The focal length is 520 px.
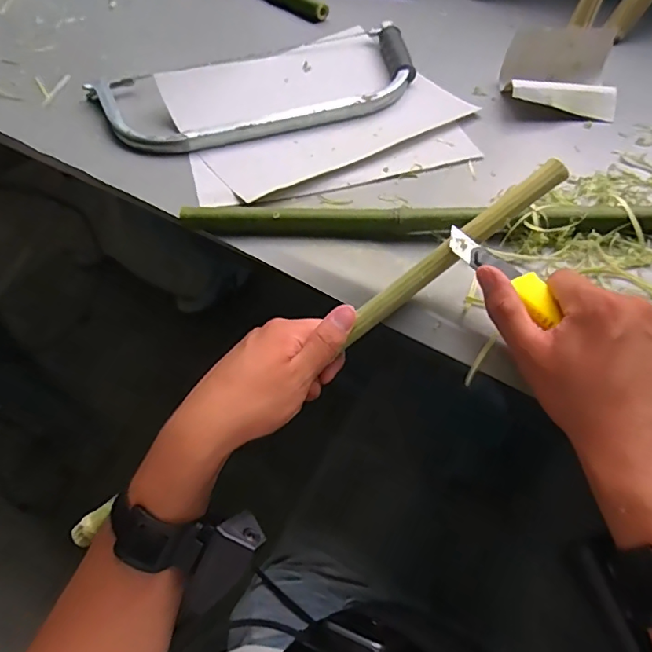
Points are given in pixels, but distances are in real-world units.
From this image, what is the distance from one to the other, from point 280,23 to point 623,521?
716 millimetres

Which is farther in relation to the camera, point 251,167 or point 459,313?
point 251,167

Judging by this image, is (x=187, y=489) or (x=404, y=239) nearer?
(x=187, y=489)

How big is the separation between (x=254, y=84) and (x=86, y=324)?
73.9 centimetres

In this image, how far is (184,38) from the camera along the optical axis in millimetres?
691

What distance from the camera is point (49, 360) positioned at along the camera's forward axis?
1.071 metres

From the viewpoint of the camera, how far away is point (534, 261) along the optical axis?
16.55 inches

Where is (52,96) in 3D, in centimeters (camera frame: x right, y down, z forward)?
(-31.9, -26.7, 60.0)

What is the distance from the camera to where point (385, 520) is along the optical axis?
1.861 feet

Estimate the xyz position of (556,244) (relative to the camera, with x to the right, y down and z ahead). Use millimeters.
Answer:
(189, -67, 423)

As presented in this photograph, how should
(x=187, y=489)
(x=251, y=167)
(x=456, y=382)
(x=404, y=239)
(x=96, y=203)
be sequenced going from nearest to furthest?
1. (x=187, y=489)
2. (x=404, y=239)
3. (x=251, y=167)
4. (x=456, y=382)
5. (x=96, y=203)

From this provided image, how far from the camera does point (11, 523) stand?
3.656ft

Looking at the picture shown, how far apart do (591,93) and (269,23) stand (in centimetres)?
43.6

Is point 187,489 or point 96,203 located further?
point 96,203

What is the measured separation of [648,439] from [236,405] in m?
0.239

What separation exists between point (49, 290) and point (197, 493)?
0.832 metres

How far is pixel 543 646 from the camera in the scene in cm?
46.7

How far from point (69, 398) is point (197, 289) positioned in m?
0.383

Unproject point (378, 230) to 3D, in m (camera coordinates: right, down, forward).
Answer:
(0.044, -0.081, 0.436)

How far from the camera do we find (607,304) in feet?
0.994

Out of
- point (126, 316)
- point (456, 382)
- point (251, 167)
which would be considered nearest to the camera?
point (251, 167)

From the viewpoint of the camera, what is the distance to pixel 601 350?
299 millimetres

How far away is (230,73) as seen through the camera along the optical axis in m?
0.581
